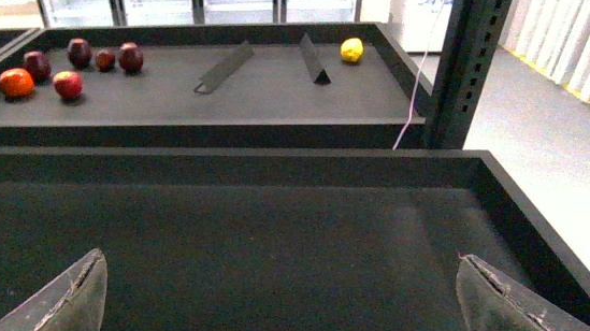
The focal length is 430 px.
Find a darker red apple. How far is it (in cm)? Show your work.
Pixel: (37, 65)
Opposite edges: (28, 52), (46, 79)
Span in the image = √((46 - 28)² + (79 - 52)²) = 32 px
Real span ≈ 8.8 cm
Depth = focal length × real span / span in the image = 430 × 8.8 / 32 = 118.3 cm
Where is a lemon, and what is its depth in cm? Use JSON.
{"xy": [351, 48], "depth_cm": 127.0}
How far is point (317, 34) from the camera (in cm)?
143.5
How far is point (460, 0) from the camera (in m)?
0.639
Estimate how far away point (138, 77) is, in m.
1.245
